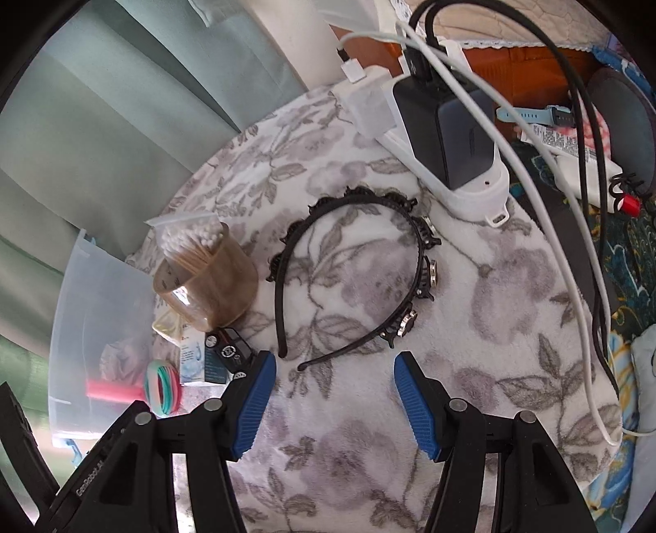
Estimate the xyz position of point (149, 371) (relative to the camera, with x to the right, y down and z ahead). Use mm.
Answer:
(-216, 98, 228)

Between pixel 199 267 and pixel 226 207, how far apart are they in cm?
15.3

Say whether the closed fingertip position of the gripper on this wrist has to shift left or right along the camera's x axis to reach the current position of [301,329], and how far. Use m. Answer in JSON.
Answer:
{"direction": "left", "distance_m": 0.024}

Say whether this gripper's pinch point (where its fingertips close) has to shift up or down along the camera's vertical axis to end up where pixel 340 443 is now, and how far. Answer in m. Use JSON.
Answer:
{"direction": "down", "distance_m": 0.065}

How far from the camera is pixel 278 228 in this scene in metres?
0.233

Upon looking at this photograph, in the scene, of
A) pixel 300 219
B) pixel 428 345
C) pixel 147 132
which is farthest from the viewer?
pixel 147 132

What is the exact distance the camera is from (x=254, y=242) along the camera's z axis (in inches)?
9.61

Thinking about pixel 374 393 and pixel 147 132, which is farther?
pixel 147 132

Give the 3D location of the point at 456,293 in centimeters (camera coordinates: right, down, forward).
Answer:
(7.6, 0.3, 14.2)

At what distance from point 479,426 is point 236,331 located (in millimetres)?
205

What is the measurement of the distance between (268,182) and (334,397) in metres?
0.240

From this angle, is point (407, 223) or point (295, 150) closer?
point (407, 223)

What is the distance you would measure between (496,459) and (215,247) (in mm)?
240

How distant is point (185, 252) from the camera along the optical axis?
0.575 feet

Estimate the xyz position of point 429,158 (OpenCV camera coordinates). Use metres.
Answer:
(0.059, -0.078, 0.129)

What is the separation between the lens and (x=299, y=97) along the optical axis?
32.8 centimetres

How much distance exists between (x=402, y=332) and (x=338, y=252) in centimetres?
8.0

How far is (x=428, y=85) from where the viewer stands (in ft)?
0.280

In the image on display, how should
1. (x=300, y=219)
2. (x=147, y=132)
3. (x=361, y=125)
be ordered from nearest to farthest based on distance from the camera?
(x=361, y=125), (x=300, y=219), (x=147, y=132)

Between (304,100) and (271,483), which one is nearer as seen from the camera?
(271,483)

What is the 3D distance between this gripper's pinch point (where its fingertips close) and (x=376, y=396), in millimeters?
43

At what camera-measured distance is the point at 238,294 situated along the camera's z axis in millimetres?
199

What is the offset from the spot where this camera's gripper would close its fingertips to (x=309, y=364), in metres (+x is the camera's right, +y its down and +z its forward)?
(-0.017, 0.017, 0.043)

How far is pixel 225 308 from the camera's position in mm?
192

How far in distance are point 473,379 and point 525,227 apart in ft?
0.350

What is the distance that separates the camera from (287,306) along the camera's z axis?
198 mm

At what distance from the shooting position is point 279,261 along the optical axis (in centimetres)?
20.8
